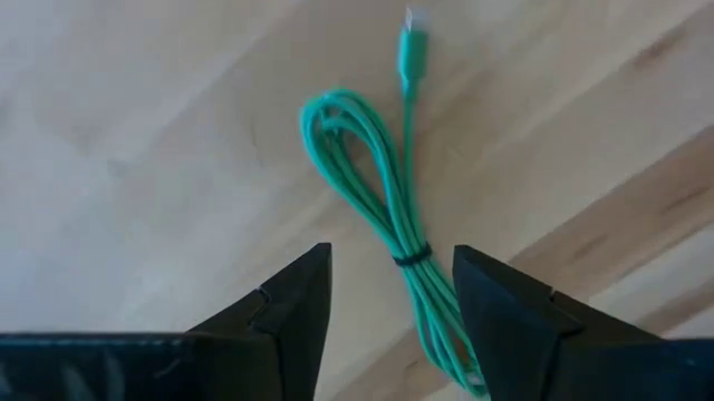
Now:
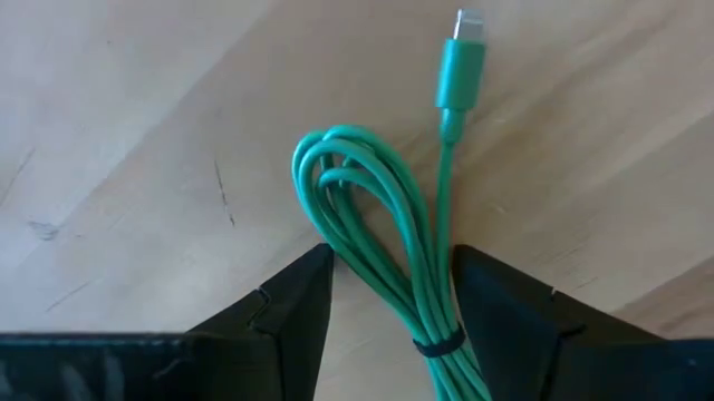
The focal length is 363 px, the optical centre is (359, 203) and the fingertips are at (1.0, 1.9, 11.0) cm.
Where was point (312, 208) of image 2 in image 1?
[316, 153]
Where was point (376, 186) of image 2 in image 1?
[363, 133]
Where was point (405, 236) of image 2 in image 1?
[384, 175]
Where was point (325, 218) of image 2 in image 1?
[326, 157]
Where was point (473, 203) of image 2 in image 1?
[434, 147]
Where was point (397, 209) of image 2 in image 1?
[378, 153]
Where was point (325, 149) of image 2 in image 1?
[324, 105]
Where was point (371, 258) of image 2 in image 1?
[361, 192]
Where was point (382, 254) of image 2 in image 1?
[369, 190]
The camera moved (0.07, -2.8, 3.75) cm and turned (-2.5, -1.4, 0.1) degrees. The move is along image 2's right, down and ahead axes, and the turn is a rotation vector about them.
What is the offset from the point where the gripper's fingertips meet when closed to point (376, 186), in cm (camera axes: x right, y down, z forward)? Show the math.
Same point in image 1: (363, 133)
Lens distortion: small
Corrected for the turn = (363, 133) rotated by (2.5, 1.4, -0.1) degrees = (372, 116)
Disparity in y = 116 - 186 = -70 px
Pixels from centre = 116 - 203 = -87 px
Depth = (focal length * move down - pixels from centre * move ahead) / disparity = (363 * (-2.8) - (-87) * 3.75) / (-70) = (-1016.4 - (-326.25)) / (-70) = -690.15 / (-70) = 9.9 cm
Right of the camera = (x - centre x) * depth / focal length = (376 - 359) * 9.9 / 363 = 0.5 cm
Down from the camera = (y - centre y) * depth / focal length = (186 - 203) * 9.9 / 363 = -0.5 cm
Offset = (right, down, depth) - fingertips = (0.5, -0.5, 9.9) - (1.0, 1.9, 11.0) = (-0.5, -2.4, -1.1) cm
Is that point where the fingertips would close? no
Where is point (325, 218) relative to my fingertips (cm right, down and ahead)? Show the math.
Same point in image 1: (326, 157)
Lens distortion: small
Corrected for the turn = (326, 157) rotated by (2.5, 1.4, -0.1) degrees = (335, 141)
Disparity in y = 141 - 218 = -77 px
Pixels from centre = 141 - 203 = -62 px
Depth = (focal length * move down - pixels from centre * move ahead) / disparity = (363 * (-2.8) - (-62) * 3.75) / (-77) = (-1016.4 - (-232.5)) / (-77) = -783.9 / (-77) = 10.2 cm
Right of the camera = (x - centre x) * depth / focal length = (325 - 359) * 10.2 / 363 = -1.0 cm
Down from the camera = (y - centre y) * depth / focal length = (218 - 203) * 10.2 / 363 = 0.4 cm
Offset = (right, down, depth) - fingertips = (-1.0, 0.4, 10.2) - (1.0, 1.9, 11.0) = (-2.0, -1.5, -0.8) cm
Is that point where the fingertips would close? maybe
